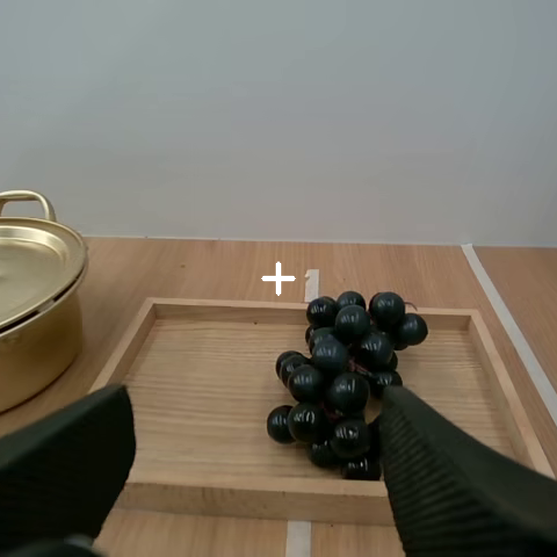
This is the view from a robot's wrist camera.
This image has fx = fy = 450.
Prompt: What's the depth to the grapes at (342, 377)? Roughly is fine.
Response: Along the camera's viewing axis, the grapes at (342, 377) is 9 in out.

